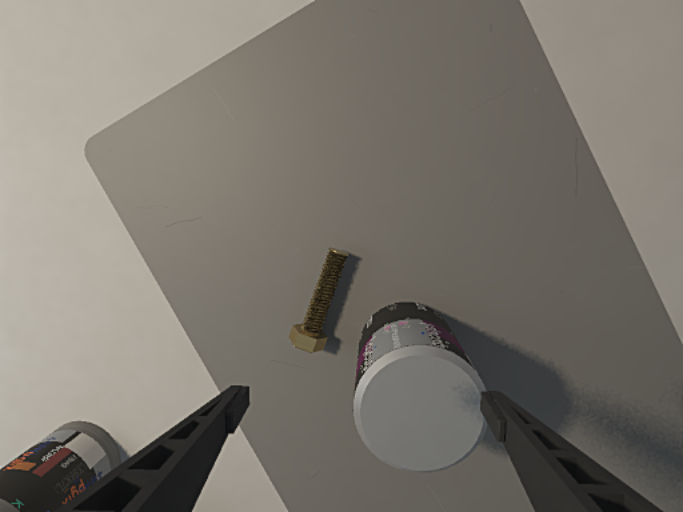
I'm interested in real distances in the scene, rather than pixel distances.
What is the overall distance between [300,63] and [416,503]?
0.363 m

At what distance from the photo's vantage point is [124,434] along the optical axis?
368 mm

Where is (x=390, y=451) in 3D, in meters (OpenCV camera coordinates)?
(0.027, 0.107, 0.235)

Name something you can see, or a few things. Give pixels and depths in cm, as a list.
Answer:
- can (416,391): 22.9 cm
- bolt (319,306): 32.2 cm

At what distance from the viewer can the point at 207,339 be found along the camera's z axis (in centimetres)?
35.1

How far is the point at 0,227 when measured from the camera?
1.157 ft

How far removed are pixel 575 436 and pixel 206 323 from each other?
1.013ft

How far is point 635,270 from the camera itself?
1.049 feet

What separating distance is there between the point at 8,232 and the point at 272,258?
221mm

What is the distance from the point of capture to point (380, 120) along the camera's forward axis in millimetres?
320

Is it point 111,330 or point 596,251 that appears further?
point 111,330

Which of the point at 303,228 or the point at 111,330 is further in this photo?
the point at 111,330

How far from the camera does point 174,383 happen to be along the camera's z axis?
0.359 metres

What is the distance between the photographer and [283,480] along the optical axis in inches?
14.25

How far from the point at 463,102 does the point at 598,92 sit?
95mm

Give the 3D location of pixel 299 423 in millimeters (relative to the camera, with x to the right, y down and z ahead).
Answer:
(-35, 139, 354)

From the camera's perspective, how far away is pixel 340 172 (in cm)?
32.7
